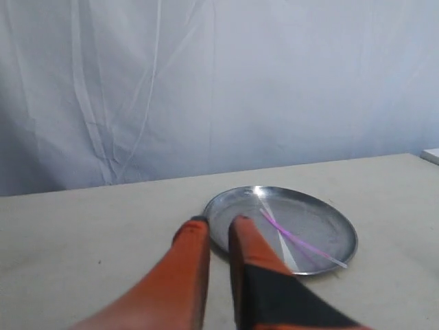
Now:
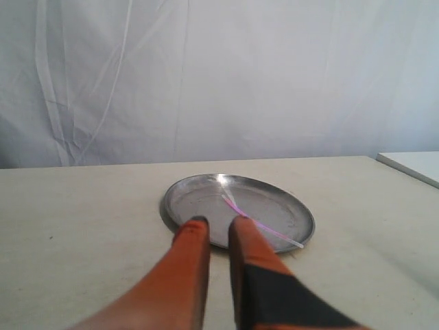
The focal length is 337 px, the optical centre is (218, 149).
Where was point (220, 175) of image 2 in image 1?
[257, 187]
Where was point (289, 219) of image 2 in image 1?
[330, 233]
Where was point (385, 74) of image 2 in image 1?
[427, 66]
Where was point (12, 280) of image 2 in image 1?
[66, 309]
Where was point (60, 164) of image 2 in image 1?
[103, 182]
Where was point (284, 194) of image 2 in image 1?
[323, 206]
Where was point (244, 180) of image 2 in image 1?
[281, 191]
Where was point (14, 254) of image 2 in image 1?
[67, 282]
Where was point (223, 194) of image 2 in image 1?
[261, 207]
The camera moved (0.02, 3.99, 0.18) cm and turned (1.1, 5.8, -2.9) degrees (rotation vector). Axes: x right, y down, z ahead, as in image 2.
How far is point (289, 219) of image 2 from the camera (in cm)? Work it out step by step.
In image 1: (330, 233)
Lens distortion: small
With the camera's turn undone = (330, 233) rotated by (-1.1, -5.8, 2.9) degrees = (289, 242)
Shift in y = 242 − 219 = 23 px
Pixels from centre = 242 − 149 = 93 px
Depth = (focal length × move down − pixels from centre × move ahead) ÷ shift = (337 × 3.99 − 93 × 0.18) ÷ 23 = (1344.63 − 16.74) ÷ 23 = 1327.89 ÷ 23 = 57.7 cm
